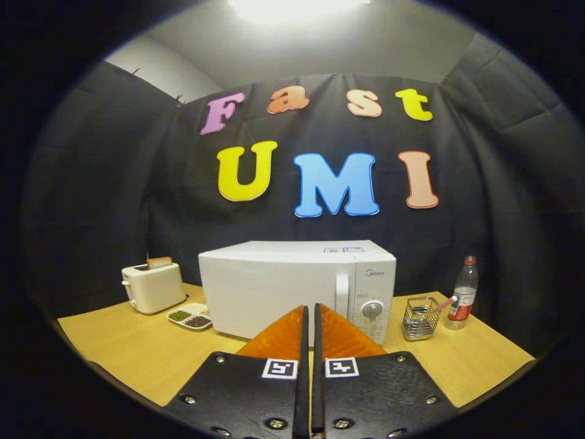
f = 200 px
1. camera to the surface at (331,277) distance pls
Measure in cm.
Around 31.6 cm
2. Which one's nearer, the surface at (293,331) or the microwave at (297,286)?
The surface at (293,331)
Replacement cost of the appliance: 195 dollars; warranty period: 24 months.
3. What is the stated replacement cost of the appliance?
The stated replacement cost is 195 dollars.
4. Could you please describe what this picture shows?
A gripper with orange fingers faces a table holding a white microwave, a toaster, a small divided dish, a wire basket and a bottle, with colourful letters on a black curtain behind them.
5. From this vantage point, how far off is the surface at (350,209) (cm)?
Around 74.0 cm
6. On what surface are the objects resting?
A light wooden tabletop
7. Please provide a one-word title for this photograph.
Kitchenware
